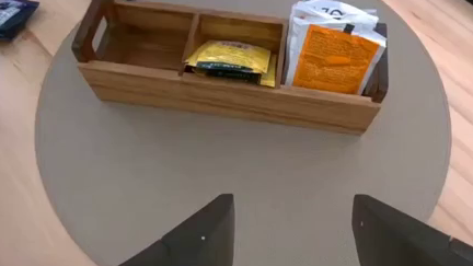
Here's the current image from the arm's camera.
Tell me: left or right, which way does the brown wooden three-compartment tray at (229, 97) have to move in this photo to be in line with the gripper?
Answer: Right.
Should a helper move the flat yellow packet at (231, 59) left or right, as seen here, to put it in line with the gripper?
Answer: Right.
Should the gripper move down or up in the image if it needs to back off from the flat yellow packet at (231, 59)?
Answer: Down.
